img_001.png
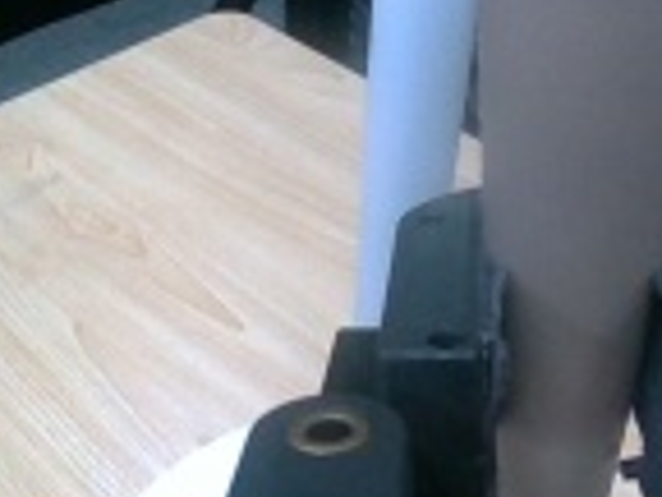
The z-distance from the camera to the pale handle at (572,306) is 8.4 centimetres.
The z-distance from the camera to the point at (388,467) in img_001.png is 6.7 centimetres.
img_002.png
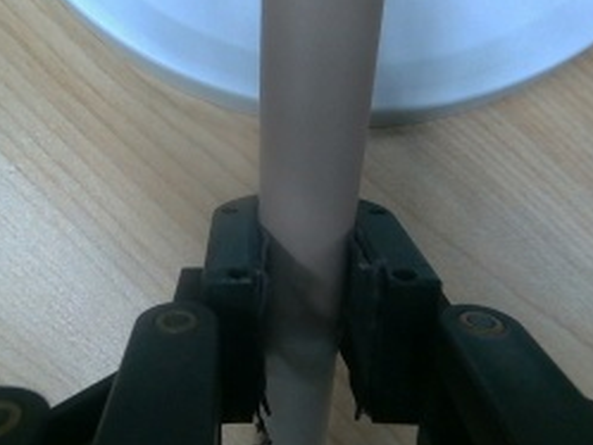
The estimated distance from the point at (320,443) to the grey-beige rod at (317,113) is 6.3 centimetres.
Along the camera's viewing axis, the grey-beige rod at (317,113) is 7.2 centimetres out.
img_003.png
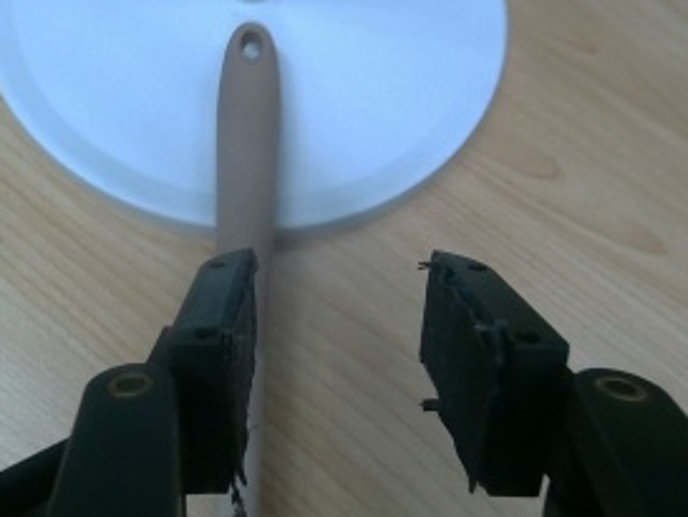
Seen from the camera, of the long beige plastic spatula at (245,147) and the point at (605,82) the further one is the point at (605,82).
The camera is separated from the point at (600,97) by 24.7 centimetres.
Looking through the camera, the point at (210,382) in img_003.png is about 7.4 centimetres away.
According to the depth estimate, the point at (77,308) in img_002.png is 13.2 centimetres from the camera.
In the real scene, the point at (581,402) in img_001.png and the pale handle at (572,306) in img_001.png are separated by 1.2 centimetres, point to point.
